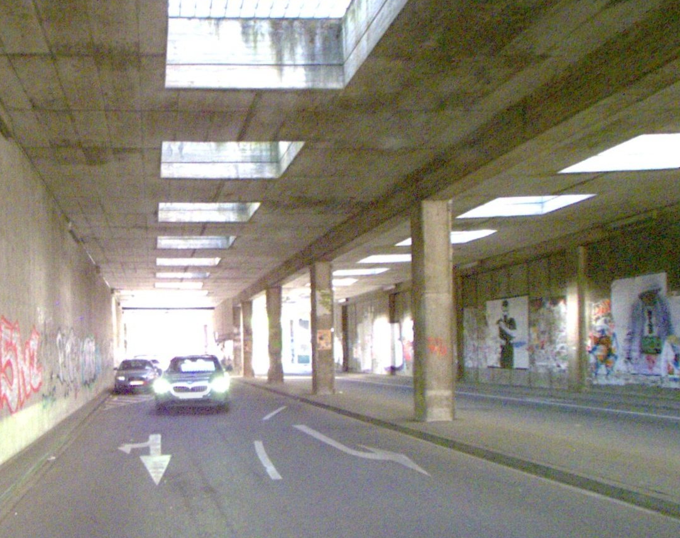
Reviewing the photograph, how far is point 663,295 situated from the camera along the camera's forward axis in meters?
18.4

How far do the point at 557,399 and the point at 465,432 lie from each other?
9696mm

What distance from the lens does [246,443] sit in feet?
32.7

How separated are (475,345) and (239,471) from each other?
20.0m

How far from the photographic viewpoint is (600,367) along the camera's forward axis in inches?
793

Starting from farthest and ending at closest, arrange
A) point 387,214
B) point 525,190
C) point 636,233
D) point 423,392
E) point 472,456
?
point 636,233 > point 525,190 > point 387,214 > point 423,392 > point 472,456

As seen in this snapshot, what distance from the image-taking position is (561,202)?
55.7ft

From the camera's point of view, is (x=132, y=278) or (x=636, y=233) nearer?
(x=636, y=233)

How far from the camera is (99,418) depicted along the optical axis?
13.5 meters

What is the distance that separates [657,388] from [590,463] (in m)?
11.2

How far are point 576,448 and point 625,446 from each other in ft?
3.19

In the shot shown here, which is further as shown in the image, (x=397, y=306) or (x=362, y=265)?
(x=397, y=306)

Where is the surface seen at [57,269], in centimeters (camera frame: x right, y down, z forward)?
(-627, -12, 1180)

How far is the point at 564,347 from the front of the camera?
71.3ft

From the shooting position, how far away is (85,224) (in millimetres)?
13620

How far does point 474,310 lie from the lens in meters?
26.8

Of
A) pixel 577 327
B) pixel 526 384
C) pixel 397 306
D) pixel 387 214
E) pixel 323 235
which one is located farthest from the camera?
pixel 397 306

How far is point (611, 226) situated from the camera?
19762mm

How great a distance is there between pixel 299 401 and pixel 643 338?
9305mm

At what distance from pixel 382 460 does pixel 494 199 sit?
7792 mm

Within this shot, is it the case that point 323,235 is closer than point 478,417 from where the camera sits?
No

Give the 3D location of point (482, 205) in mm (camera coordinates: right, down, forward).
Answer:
(2930, -1342, 15235)

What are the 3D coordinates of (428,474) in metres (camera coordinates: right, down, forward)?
(1.05, 2.63, 7.72)
